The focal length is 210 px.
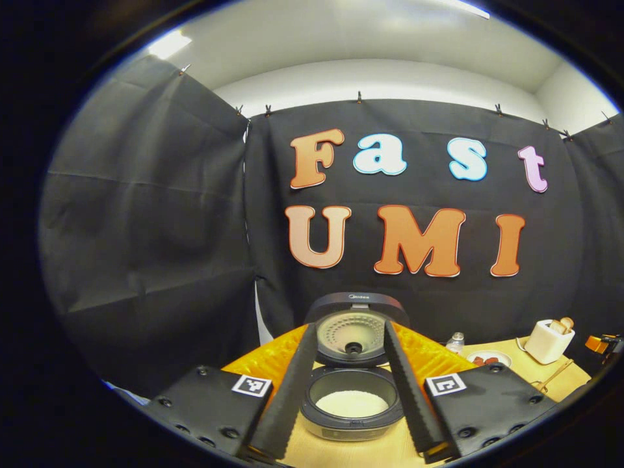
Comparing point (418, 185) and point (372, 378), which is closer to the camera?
point (372, 378)

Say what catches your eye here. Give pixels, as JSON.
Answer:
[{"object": "rice cooker", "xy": [351, 406]}]

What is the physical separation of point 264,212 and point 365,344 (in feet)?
2.815

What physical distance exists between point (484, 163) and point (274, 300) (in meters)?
1.278

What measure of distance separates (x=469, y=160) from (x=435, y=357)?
909 mm

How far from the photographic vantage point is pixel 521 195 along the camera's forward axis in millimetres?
514

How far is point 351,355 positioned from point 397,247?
20.35 inches

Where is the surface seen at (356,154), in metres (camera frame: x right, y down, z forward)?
(0.188, -0.408, 0.855)

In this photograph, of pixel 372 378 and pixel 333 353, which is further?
pixel 333 353

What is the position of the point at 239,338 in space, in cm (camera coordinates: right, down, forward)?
(-39.0, 59.1, 88.8)

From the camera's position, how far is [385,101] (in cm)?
80.1

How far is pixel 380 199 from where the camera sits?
80.7 centimetres

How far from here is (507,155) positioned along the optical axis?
0.534m

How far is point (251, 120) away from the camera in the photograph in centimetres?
111.1

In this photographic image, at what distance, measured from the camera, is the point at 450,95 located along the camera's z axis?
638 mm

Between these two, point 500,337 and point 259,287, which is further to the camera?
point 259,287

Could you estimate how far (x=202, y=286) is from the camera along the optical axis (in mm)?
741

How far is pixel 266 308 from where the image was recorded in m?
1.077
